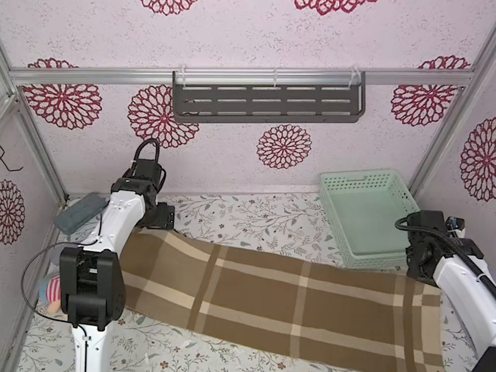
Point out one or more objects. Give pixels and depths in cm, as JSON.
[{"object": "grey blue eraser block", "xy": [76, 215], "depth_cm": 114.7}]
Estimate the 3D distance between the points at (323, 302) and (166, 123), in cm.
67.2
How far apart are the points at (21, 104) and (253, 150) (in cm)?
66.5
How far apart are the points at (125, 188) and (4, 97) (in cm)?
48.8
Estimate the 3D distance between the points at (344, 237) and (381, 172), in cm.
33.4
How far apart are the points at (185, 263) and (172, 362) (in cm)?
27.1
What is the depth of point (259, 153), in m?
1.171
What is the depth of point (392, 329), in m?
0.933
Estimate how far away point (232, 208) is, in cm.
121.0
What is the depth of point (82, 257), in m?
0.620
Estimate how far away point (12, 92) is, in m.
0.956
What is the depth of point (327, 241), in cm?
112.6
